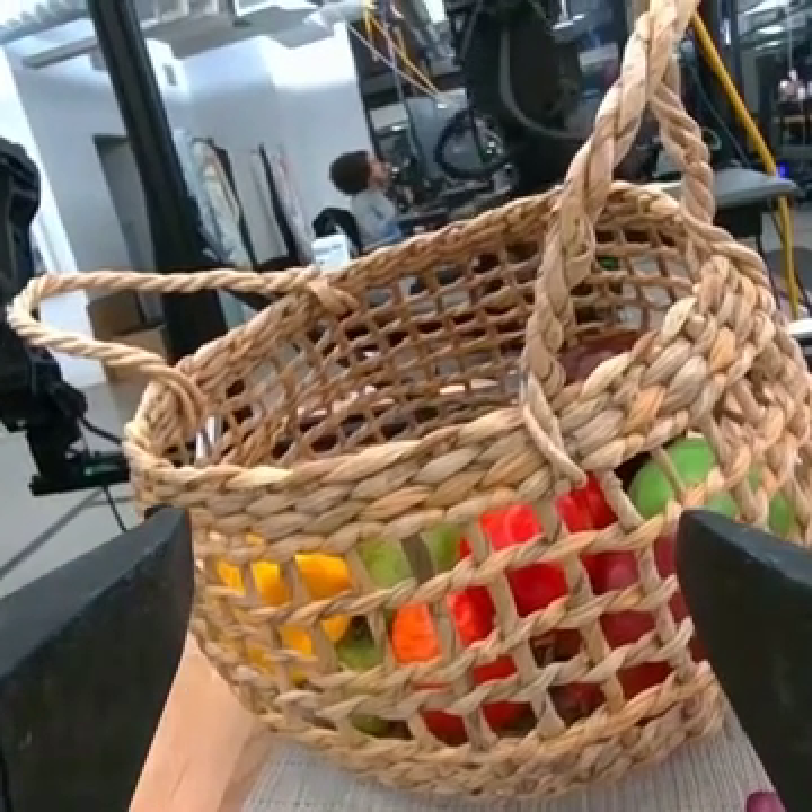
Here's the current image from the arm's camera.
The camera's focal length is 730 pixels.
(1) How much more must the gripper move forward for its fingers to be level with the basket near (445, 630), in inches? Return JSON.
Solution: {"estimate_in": 2.8}
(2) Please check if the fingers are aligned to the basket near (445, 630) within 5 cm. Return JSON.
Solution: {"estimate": false}
